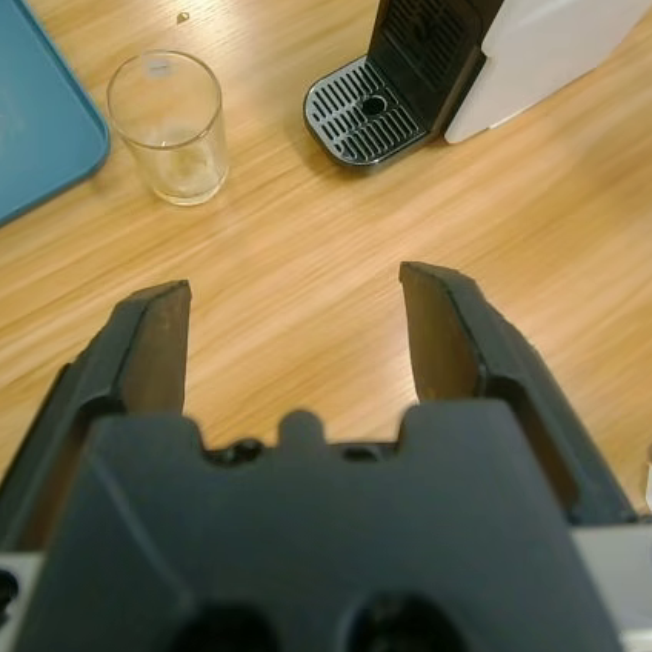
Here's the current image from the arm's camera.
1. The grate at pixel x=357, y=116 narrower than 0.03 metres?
No
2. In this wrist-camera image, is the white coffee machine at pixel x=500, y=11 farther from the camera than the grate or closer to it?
Closer
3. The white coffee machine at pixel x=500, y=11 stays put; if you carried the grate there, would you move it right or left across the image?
Right
